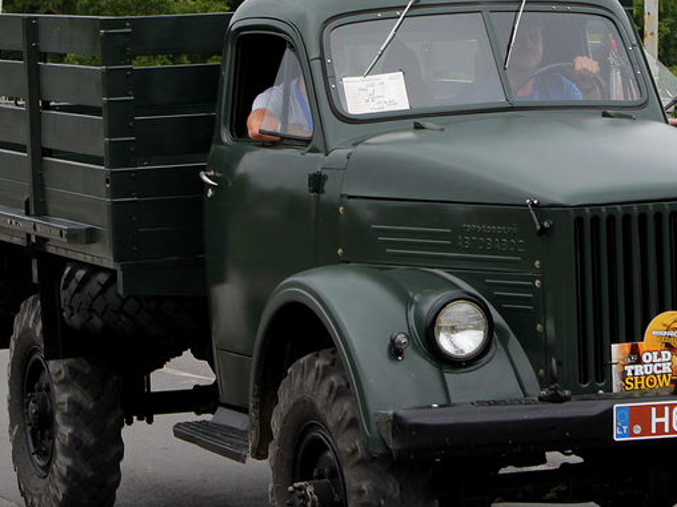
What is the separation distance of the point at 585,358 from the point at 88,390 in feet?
9.46

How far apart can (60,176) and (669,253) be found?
117 inches

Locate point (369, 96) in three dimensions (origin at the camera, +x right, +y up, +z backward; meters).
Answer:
(0.12, 0.58, -6.49)

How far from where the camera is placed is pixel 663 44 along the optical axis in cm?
5164

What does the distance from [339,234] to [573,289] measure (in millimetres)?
1062

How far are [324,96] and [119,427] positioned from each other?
6.71 ft

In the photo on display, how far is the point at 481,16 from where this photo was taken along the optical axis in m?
6.70

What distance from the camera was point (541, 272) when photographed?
549 centimetres

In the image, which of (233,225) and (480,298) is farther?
(233,225)

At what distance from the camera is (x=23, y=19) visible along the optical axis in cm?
762

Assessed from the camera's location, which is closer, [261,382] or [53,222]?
[261,382]

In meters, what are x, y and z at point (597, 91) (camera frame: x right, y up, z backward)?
(0.99, 0.62, -6.69)

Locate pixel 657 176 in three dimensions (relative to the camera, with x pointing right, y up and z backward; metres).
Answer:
(1.02, 0.25, -5.55)

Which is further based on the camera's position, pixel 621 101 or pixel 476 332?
pixel 621 101

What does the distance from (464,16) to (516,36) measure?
0.22 metres

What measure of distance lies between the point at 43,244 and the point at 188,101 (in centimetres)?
94

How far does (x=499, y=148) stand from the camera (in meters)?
5.90

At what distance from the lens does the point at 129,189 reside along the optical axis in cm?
703

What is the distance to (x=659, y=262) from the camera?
18.2 ft

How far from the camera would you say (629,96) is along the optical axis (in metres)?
6.76

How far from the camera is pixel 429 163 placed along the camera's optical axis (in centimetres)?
594
